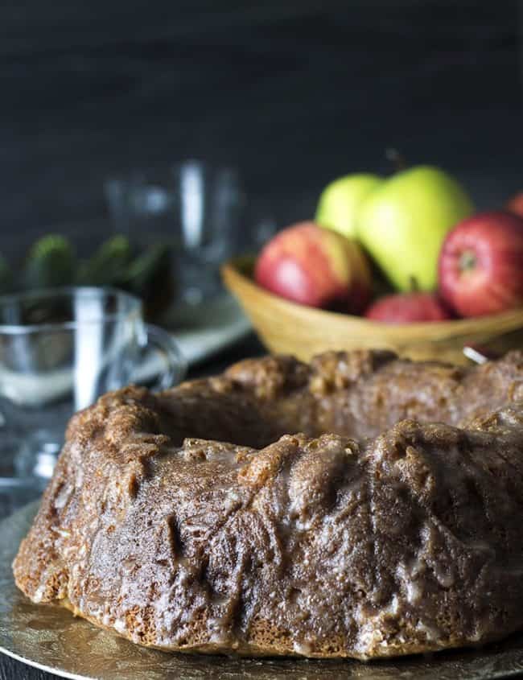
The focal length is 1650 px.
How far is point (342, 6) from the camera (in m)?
1.677
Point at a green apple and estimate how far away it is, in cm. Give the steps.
Location: (412, 224)
Edges: (389, 280), (434, 167)
Size in pixels = √((434 − 389)² + (280 − 167)²) = 122 px
Physical size ≈ 7.7 cm
Depth = focal length × physical size ÷ size in pixels = 1650 × 7.7 ÷ 122 = 104.1 cm
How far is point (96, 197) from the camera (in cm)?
166.2
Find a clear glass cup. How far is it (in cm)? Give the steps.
Location: (189, 221)
Edges: (110, 179), (239, 252)
Size in pixels = √((239 − 110)² + (252 − 179)²) = 148 px
Physical size ≈ 11.4 cm
Depth = focal length × physical size ÷ size in pixels = 1650 × 11.4 ÷ 148 = 127.1 cm
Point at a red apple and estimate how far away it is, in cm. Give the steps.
Location: (315, 268)
Edges: (261, 252), (371, 285)
Size in pixels = √((371 − 261)² + (285 − 252)²) = 115 px
Physical size ≈ 7.1 cm
Depth = focal length × physical size ÷ size in pixels = 1650 × 7.1 ÷ 115 = 101.9 cm
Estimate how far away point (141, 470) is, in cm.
68.8
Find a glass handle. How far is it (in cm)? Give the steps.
Location: (168, 356)
Edges: (150, 323), (175, 384)
Size in pixels = √((175 − 150)² + (384 − 323)²) = 66 px
Physical size ≈ 4.1 cm
Depth = focal length × physical size ÷ size in pixels = 1650 × 4.1 ÷ 66 = 102.5 cm
